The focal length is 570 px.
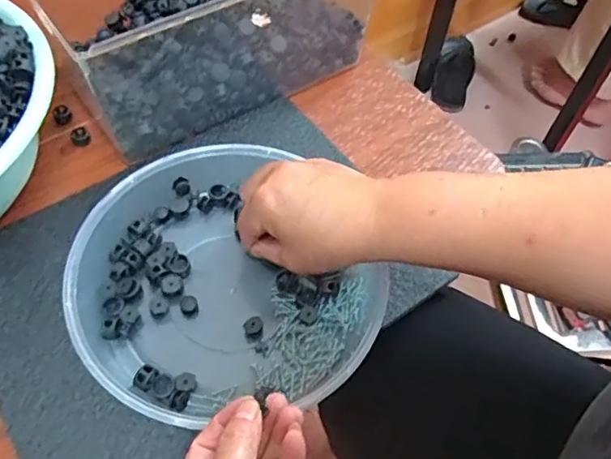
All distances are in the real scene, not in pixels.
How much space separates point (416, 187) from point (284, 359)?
155 mm

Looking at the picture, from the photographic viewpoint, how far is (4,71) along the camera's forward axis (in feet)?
1.556

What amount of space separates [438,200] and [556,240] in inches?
2.84

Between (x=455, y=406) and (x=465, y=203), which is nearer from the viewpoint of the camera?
(x=465, y=203)

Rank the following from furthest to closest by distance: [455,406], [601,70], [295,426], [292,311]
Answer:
[601,70], [455,406], [292,311], [295,426]

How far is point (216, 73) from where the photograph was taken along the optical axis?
0.533m

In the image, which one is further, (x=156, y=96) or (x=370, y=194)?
(x=156, y=96)

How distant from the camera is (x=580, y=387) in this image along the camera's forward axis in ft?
1.500

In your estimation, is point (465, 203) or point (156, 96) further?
point (156, 96)

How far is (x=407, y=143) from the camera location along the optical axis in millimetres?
551

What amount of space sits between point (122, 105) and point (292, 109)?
0.165 metres

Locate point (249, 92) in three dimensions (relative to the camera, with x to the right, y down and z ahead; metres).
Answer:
(-0.055, -0.132, 0.553)

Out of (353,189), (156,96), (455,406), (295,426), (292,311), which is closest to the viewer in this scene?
(295,426)

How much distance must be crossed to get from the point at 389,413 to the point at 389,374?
3.2 cm

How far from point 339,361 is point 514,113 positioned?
3.785ft

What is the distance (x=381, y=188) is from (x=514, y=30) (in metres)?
1.407

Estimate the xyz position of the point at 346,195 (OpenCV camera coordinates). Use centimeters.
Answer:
(2.8, -2.3, 38.5)

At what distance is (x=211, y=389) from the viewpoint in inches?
15.77

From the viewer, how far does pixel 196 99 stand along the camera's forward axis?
517mm

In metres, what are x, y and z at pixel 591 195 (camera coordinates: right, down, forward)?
(0.166, -0.019, 0.330)

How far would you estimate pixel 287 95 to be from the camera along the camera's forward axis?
578 mm

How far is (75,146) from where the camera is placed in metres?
0.546

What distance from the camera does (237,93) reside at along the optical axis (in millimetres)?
541
